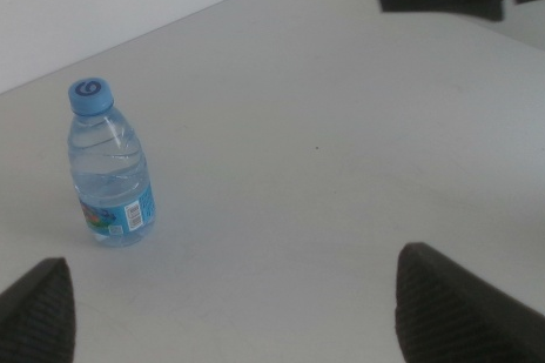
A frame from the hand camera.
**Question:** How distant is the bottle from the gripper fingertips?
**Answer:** around 12.6 inches

